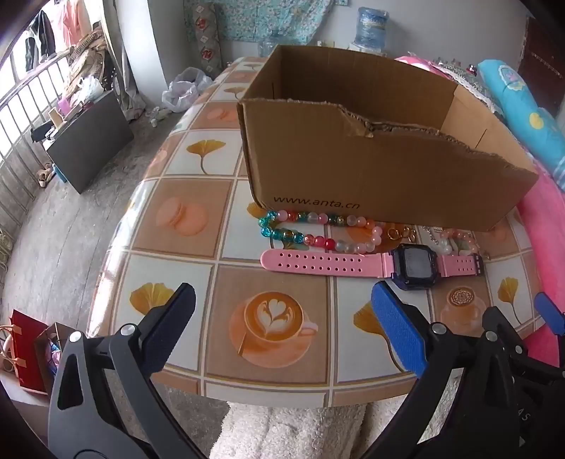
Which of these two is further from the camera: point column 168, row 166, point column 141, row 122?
Point column 141, row 122
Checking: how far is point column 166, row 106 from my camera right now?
122.0 cm
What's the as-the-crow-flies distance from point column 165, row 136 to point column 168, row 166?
115.3 cm
